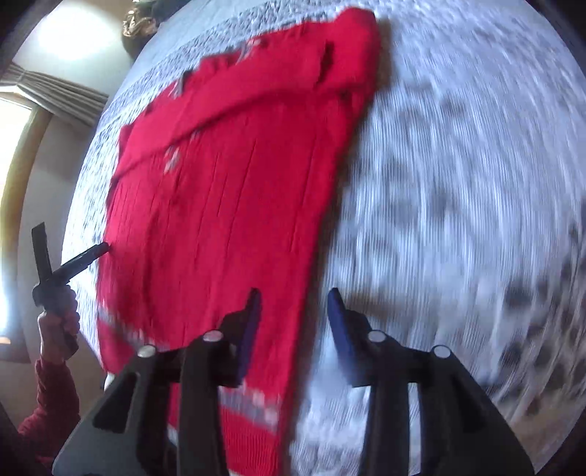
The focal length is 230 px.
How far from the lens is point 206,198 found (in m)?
0.21

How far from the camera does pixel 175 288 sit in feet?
0.68

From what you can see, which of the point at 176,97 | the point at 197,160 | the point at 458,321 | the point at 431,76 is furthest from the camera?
the point at 176,97

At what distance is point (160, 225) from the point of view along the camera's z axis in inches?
9.30

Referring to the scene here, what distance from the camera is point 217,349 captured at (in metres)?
0.07

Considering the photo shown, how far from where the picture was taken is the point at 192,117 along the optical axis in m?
0.24

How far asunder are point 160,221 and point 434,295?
27.9 cm

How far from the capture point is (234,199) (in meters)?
0.19

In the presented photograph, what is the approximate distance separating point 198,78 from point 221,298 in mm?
366

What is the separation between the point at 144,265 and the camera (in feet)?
0.78

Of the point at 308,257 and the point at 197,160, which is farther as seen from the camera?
the point at 197,160

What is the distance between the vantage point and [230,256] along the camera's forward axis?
0.18m

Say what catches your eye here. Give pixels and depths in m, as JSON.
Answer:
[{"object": "red knitted sweater", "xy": [227, 205], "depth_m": 0.195}]

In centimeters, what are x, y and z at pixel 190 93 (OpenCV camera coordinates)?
(-15.9, -22.9, 26.7)

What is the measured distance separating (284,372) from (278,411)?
37mm

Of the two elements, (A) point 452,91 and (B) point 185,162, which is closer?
(A) point 452,91

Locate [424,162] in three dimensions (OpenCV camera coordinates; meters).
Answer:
(0.087, -0.053, 0.126)

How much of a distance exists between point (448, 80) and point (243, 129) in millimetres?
201
